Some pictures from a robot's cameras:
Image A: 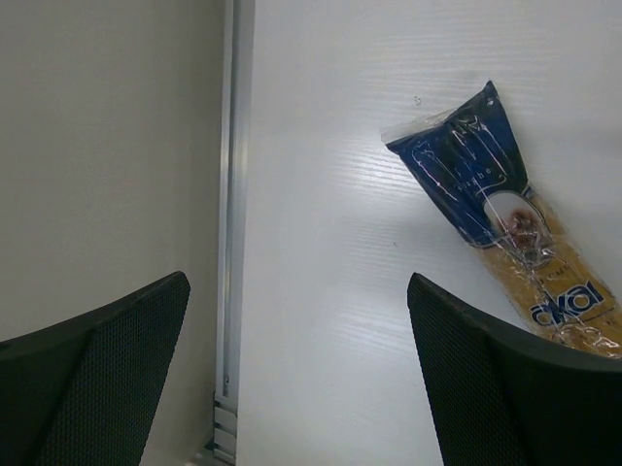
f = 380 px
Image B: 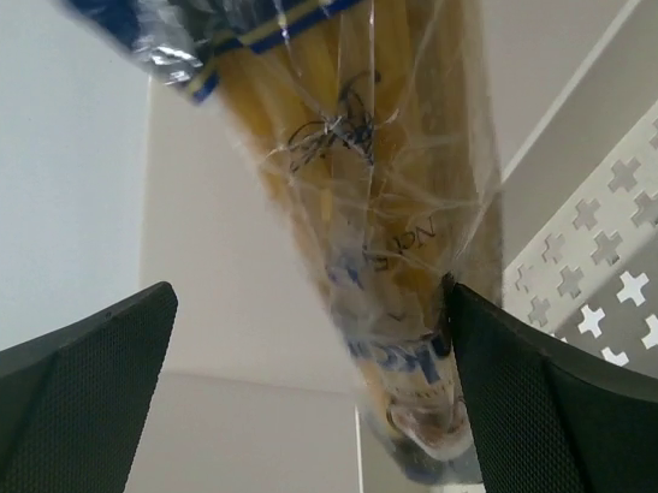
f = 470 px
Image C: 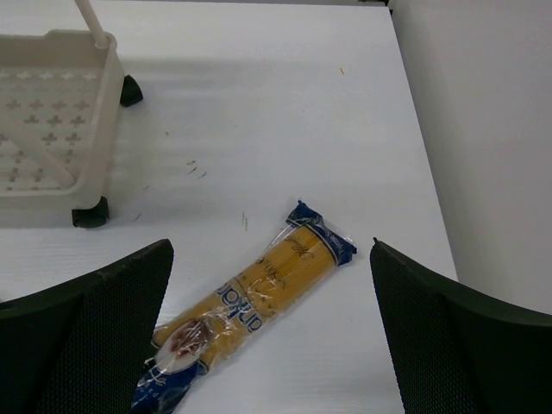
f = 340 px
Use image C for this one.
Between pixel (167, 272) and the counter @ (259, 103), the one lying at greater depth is the counter @ (259, 103).
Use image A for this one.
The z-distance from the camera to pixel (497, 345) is 8.0 cm.
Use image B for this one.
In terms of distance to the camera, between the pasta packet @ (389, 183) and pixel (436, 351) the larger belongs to pixel (436, 351).
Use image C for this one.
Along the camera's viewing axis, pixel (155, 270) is 13.0 cm out.
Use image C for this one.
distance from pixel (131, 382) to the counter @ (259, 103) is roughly 39.1 cm
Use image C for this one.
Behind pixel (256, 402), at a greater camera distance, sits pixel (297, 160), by 10.7 cm.
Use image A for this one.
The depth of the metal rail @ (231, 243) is 40.1 cm.
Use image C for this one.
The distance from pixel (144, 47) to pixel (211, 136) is 18.6 cm.
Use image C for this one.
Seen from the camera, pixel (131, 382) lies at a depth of 11.0 cm.
